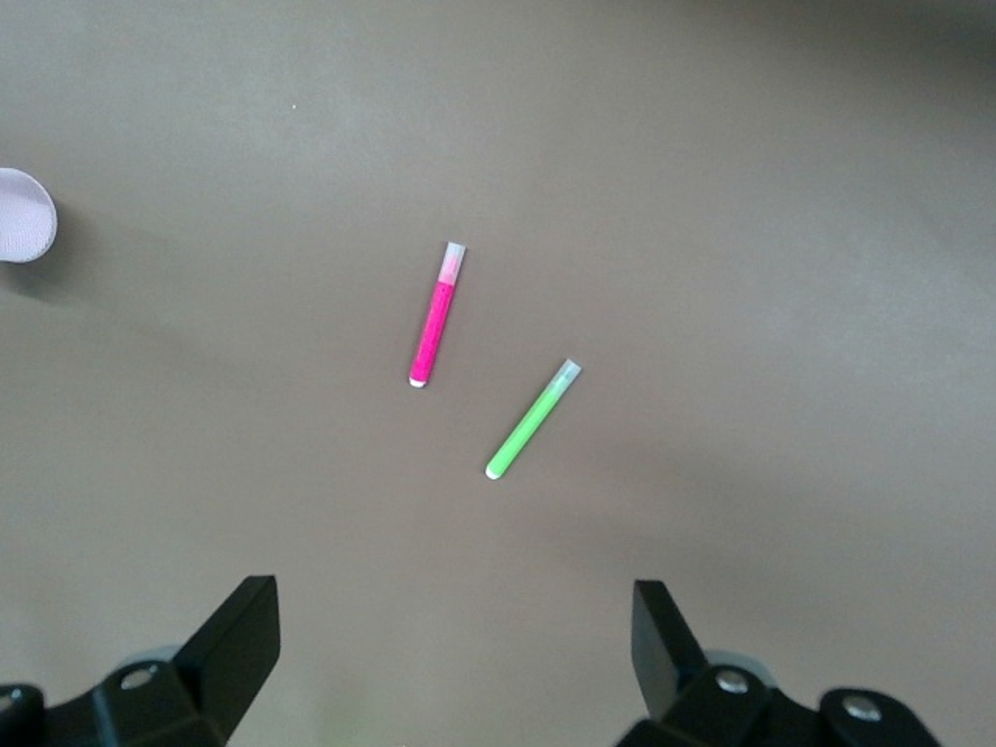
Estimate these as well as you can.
Would advancing the gripper 30 cm along its pointing direction leave the fingertips short of the point level with the magenta-pink pen @ [434, 318]? (yes/no)
Answer:
Yes.
Is the gripper positioned left of the magenta-pink pen @ [434, 318]? (yes/no)
Answer:
No.
Hey, the place where the magenta-pink pen @ [434, 318] is: how would the green pen @ [531, 419] have to move to get there, in the camera's left/right, up/down and forward/back? I need it in cm. Roughly is fine.
Answer:
Left by 9 cm, then up by 9 cm, then back by 1 cm.
